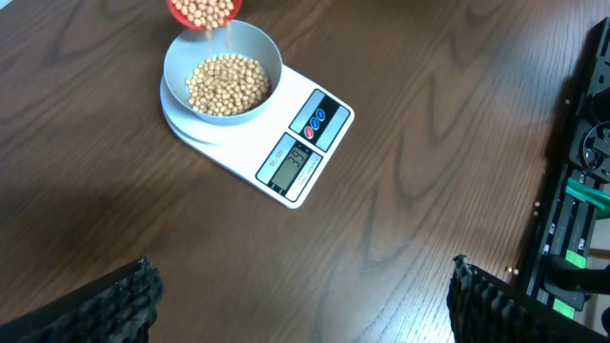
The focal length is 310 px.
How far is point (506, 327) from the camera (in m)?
0.073
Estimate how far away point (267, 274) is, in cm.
34.0
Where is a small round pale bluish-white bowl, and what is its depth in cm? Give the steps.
Pixel: (242, 39)
Endpoints: (169, 87), (281, 61)
Span in pixels = sqrt((281 - 169)^2 + (87 - 61)^2) = 115 px
True span: about 11.9 cm
Distance from the camera = focal length * true span / span in pixels = 310 * 11.9 / 115 = 32.1 cm
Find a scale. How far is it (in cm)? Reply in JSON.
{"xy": [274, 149], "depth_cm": 36.3}
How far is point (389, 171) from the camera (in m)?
0.396
